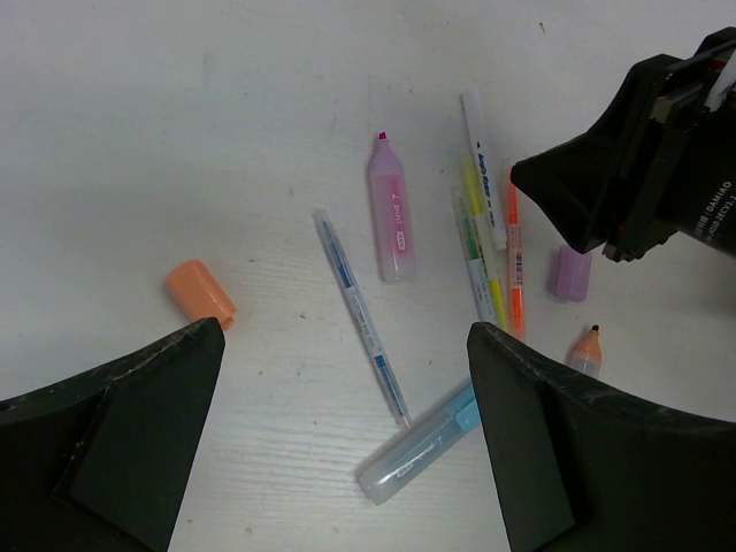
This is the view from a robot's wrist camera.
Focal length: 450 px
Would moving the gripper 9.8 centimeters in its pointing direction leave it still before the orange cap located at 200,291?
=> Nope.
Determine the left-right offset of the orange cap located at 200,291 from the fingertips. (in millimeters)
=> 86 millimeters to the left.
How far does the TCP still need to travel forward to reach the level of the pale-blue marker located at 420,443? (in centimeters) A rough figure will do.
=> 2 centimeters.
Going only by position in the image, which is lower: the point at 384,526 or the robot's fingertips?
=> The point at 384,526.
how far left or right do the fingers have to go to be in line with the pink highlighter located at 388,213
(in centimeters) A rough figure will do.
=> 2 centimeters to the right.
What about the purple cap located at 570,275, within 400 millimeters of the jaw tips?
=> Yep.
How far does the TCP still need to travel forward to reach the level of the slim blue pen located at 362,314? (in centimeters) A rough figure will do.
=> 9 centimeters.
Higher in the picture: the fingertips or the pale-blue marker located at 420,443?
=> The fingertips.
